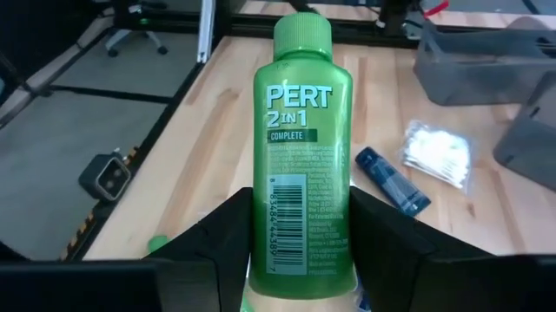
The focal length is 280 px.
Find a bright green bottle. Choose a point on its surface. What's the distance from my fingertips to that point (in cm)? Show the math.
Where the fingertips would meet: pixel (303, 203), depth ≈ 10.9 cm
Bright green bottle: pixel (302, 130), depth ≈ 9.0 cm
Forward = object depth - fingertip depth = 9.0 - 10.9 = -1.9 cm
Right of the fingertips ≈ -0.2 cm
Down from the fingertips ≈ -2.6 cm
Distance = √(forward² + right² + down²) = √((-1.9)² + (-0.2)² + (-2.6)²) = 3.2 cm
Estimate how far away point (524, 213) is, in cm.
34.0
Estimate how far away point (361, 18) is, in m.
0.671
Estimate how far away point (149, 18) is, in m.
0.683
